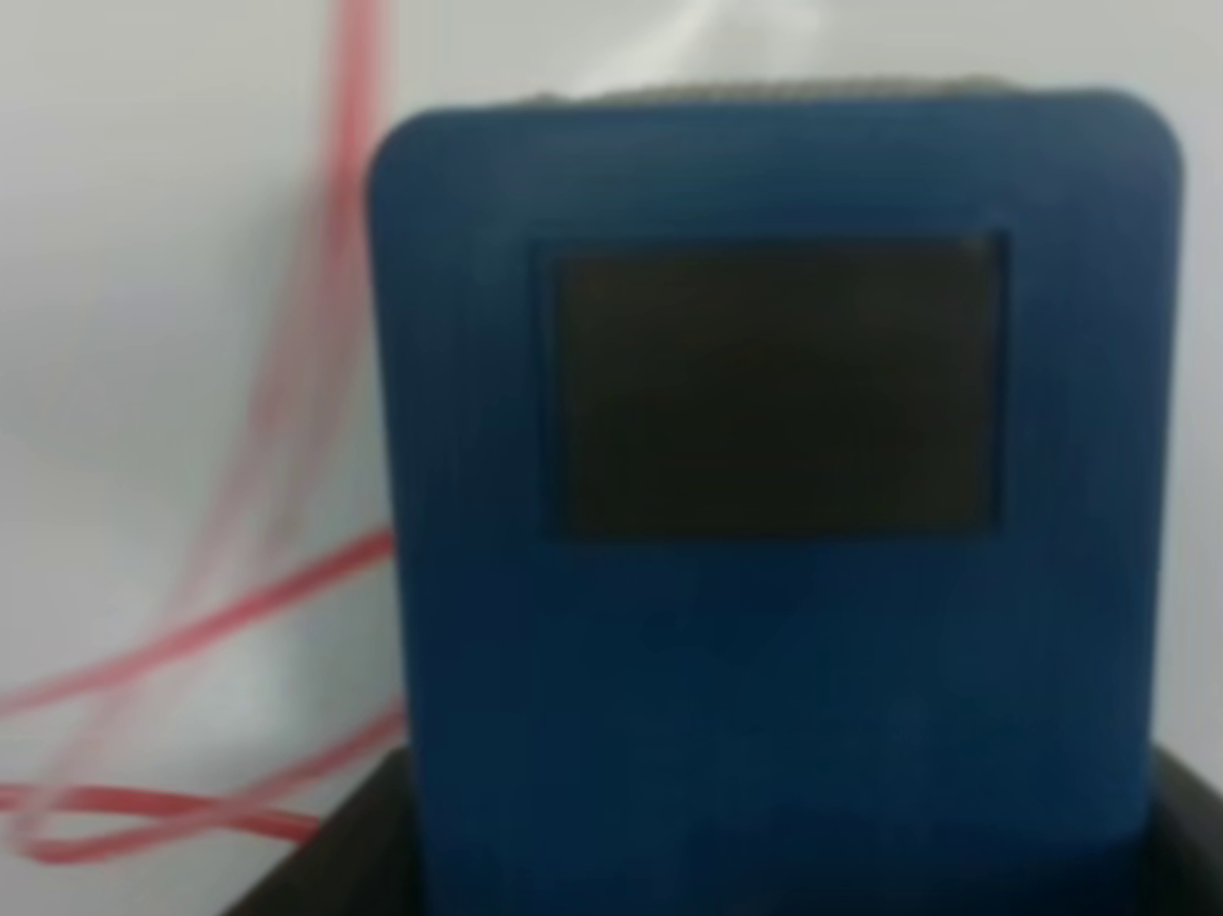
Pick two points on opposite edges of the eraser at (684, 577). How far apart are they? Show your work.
True size ≈ 5.0 cm
Edge pixels: (399, 577), (1157, 577)
Size in pixels = 1157 - 399 = 758 px
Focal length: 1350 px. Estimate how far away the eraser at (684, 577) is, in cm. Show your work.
Distance = focal length * true size / size in pixels = 1350 * 5.0 / 758 = 8.9 cm
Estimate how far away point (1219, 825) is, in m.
0.09
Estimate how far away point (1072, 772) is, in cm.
9.2
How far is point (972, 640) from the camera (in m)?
0.09
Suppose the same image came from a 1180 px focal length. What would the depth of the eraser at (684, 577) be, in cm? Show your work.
Distance = focal length * true size / size in pixels = 1180 * 5.0 / 758 = 7.8 cm
